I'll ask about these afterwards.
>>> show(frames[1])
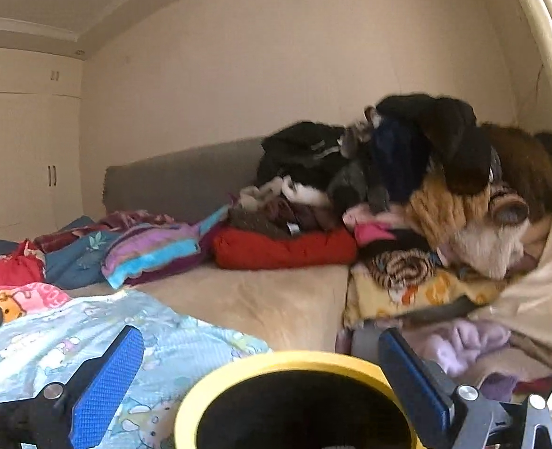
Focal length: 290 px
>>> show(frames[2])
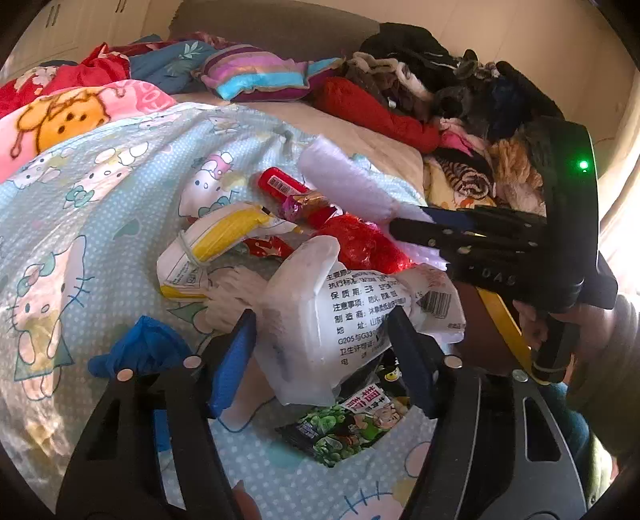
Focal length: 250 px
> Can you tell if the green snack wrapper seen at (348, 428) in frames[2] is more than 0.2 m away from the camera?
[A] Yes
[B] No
B
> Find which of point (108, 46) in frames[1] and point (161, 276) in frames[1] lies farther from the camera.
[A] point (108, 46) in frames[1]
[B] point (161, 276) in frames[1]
A
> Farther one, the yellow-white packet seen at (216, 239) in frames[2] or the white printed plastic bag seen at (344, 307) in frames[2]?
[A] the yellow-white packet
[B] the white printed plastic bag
A
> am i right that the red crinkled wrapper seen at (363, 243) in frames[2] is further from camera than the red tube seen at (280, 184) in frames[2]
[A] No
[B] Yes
A
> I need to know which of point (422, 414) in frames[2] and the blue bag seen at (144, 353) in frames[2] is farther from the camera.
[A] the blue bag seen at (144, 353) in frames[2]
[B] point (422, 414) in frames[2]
B
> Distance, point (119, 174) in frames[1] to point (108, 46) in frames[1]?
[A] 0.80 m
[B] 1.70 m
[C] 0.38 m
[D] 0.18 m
B
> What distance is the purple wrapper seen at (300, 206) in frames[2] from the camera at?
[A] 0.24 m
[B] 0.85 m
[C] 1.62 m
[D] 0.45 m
A
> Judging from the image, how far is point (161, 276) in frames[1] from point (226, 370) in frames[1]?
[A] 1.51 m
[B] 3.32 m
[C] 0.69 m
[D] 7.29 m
C
